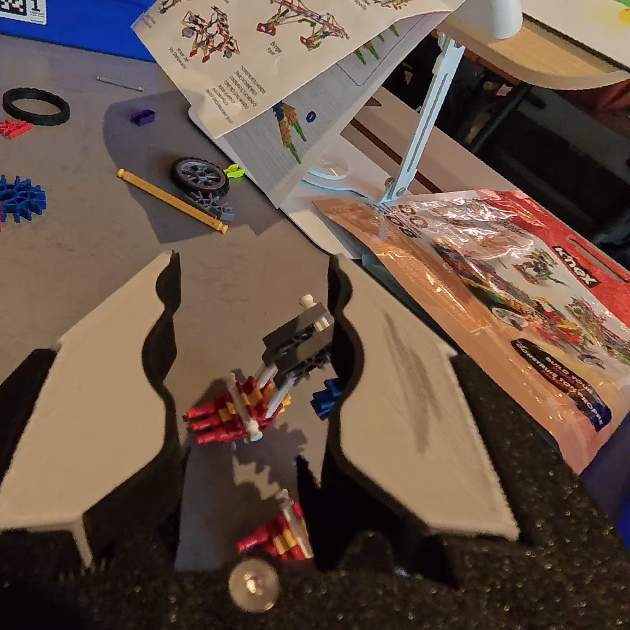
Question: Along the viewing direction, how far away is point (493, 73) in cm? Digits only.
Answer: 166

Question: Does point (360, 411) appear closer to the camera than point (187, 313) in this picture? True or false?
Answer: True

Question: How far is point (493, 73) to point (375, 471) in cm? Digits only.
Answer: 192

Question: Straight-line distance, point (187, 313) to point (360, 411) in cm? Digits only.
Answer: 18

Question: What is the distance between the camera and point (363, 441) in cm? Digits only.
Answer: 8

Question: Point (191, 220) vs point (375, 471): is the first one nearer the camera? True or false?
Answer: False

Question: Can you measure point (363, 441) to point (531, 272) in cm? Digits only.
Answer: 40

